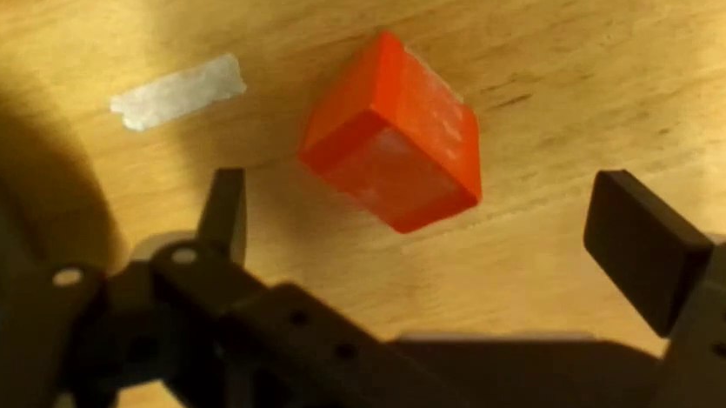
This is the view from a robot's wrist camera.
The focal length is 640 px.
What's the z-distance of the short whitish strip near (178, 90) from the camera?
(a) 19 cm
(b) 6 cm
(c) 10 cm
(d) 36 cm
(a)
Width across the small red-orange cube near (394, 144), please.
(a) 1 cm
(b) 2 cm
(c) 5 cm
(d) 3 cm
(c)
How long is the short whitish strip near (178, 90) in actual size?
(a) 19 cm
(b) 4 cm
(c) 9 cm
(b)
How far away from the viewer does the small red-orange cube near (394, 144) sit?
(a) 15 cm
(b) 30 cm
(a)
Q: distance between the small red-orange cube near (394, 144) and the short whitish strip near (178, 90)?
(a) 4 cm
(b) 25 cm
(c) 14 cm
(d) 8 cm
(d)
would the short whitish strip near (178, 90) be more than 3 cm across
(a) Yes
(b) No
(b)
